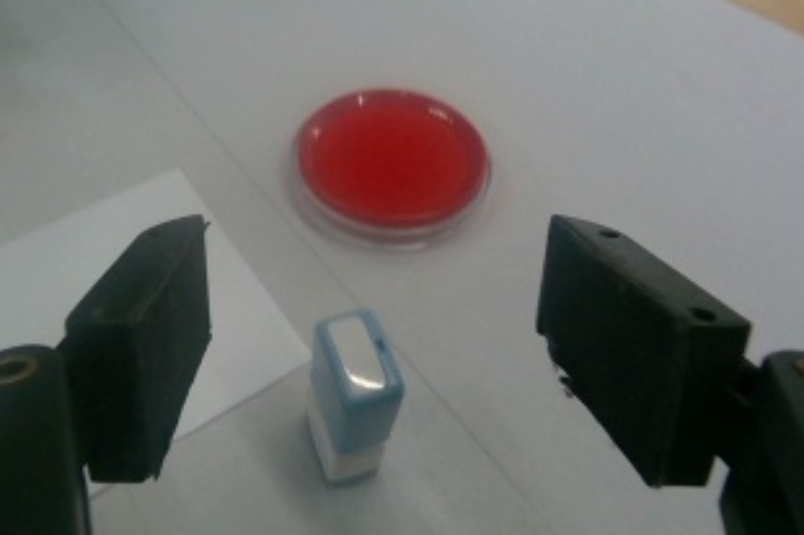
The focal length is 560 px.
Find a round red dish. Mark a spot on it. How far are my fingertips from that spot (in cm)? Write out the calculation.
Where the fingertips would meet: at (369, 256), depth ≈ 11.2 cm
Round red dish: at (391, 156), depth ≈ 22.9 cm
Ahead = object depth - fingertip depth = 22.9 - 11.2 = 11.7 cm
Right of the fingertips ≈ 1.8 cm
Down from the fingertips ≈ -3.4 cm
Straight-line distance = sqrt(ahead^2 + right^2 + down^2) = sqrt(11.7^2 + 1.8^2 + (-3.4)^2) = 12.3 cm
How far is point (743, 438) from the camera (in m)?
0.066
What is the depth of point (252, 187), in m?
0.235
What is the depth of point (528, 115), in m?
0.263
